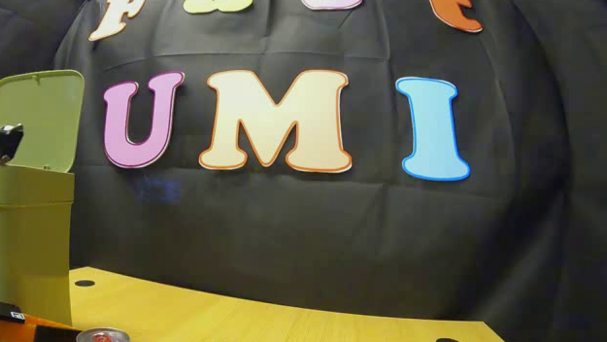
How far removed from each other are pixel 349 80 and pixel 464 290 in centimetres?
61.1

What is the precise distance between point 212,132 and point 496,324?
2.916 ft

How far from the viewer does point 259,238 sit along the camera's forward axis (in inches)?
26.42

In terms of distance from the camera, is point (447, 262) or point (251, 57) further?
point (251, 57)

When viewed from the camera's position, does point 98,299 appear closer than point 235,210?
Yes

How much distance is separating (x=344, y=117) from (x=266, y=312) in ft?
1.682

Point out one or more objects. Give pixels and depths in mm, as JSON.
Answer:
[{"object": "open bin", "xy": [24, 219], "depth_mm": 200}]

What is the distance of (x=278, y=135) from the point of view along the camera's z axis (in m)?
0.715

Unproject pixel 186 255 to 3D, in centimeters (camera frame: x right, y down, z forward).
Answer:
(-28.5, 22.9, 69.0)

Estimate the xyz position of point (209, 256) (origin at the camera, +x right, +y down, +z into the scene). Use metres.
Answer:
(-0.223, 0.229, 0.680)

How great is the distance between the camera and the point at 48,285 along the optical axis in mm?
232

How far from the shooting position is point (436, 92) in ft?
2.245

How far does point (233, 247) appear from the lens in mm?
676

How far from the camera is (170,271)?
0.689 meters

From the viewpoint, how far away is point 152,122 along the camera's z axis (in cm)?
77.7

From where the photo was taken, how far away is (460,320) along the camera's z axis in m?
0.574

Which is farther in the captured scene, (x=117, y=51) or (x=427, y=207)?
(x=117, y=51)

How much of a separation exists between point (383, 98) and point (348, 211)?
0.314m
